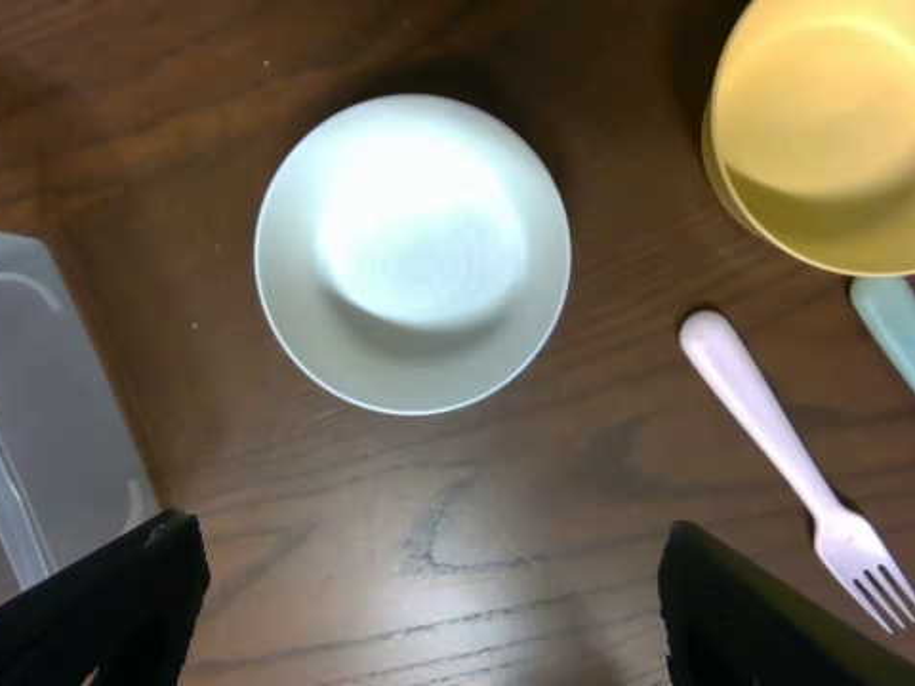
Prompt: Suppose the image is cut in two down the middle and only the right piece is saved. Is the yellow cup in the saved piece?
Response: Yes

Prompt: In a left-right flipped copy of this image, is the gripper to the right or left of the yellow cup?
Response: Right

